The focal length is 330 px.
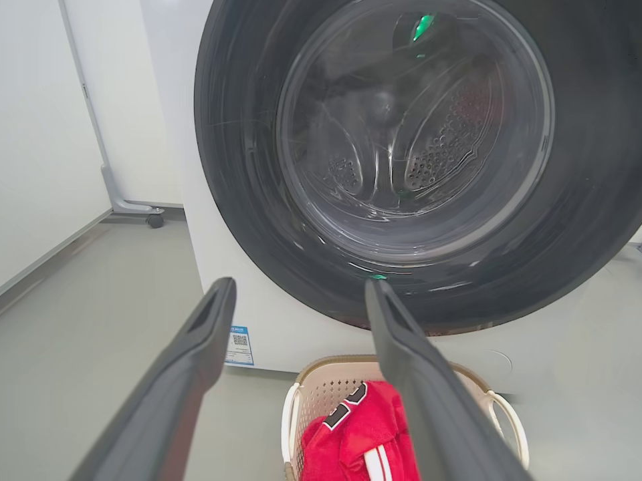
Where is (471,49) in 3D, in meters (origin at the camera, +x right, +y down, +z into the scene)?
(0.156, -0.198, 0.347)

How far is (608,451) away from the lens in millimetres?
506

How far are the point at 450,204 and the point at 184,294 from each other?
0.67 metres

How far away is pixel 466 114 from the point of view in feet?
1.28

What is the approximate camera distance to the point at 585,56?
299 millimetres

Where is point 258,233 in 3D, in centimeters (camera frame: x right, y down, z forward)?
(-8.3, -0.9, 43.4)

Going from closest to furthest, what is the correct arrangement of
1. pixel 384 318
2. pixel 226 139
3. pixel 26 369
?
1. pixel 384 318
2. pixel 226 139
3. pixel 26 369

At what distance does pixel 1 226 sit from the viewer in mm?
712

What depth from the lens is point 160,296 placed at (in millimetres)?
805

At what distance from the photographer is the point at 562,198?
36.3cm

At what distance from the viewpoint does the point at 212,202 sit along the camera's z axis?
45.4 centimetres

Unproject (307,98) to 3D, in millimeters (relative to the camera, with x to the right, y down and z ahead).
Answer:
(-16, -171, 401)

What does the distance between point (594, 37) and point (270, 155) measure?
0.33 metres

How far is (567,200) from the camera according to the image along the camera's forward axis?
362 mm

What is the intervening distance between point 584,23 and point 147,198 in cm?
116.3

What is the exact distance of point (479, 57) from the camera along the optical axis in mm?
349

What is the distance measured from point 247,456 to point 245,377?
0.497 ft

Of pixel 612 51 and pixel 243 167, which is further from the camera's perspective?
pixel 243 167

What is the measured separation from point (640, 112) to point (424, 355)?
0.36 metres

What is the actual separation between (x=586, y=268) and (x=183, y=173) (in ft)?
1.59

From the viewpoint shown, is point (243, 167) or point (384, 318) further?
point (243, 167)

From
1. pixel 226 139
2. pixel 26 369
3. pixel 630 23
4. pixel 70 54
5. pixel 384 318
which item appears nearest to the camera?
pixel 384 318

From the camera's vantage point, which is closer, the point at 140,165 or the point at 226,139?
the point at 226,139
